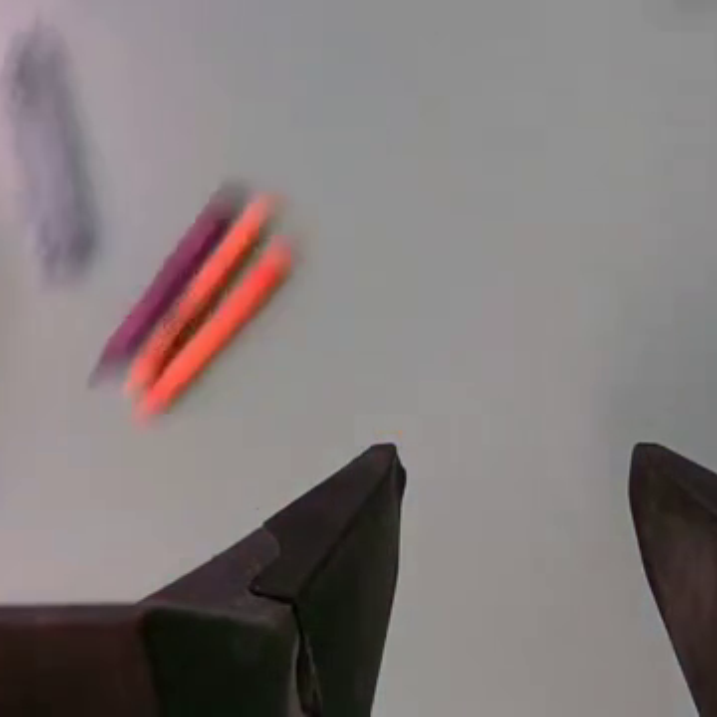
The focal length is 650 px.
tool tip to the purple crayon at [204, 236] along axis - 0.148 m
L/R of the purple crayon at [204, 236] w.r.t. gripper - Left
